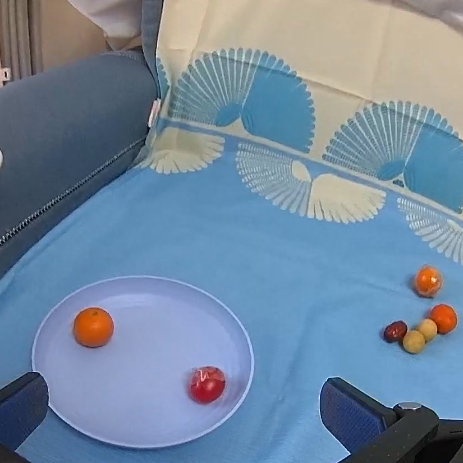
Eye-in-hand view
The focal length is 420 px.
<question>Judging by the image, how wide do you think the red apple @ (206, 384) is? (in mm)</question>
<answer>31 millimeters</answer>
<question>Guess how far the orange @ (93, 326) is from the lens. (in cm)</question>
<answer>37.9 centimeters</answer>
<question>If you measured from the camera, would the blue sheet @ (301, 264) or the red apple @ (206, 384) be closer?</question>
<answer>The red apple</answer>
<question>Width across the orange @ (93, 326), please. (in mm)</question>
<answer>40 millimeters</answer>
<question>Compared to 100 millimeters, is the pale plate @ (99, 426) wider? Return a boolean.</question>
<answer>True</answer>
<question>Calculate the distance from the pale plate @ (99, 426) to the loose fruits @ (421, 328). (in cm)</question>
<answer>36.0 centimeters</answer>
